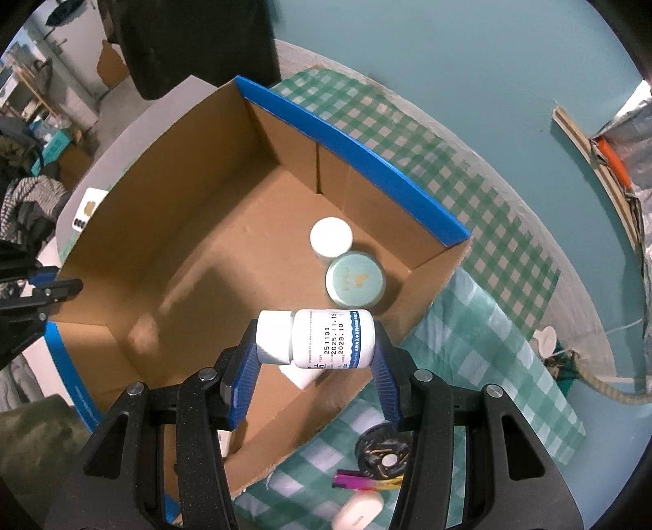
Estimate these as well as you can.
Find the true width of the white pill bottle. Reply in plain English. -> 2.6 centimetres or so.
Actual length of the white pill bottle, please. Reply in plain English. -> Roughly 5.0 centimetres at its longest.
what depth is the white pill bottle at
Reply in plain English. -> Looks like 9.9 centimetres.
